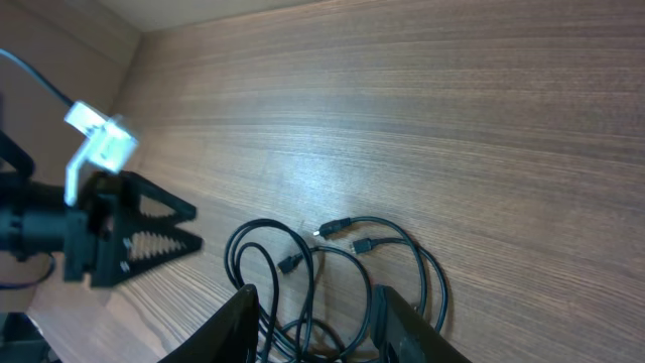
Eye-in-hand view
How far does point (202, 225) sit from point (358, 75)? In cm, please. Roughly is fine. 36 cm.
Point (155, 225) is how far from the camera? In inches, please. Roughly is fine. 11 in.
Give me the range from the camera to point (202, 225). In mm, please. 560 mm.
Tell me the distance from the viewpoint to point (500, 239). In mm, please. 325 mm.
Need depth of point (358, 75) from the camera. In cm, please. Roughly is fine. 48 cm.
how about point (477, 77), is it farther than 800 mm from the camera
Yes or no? No.
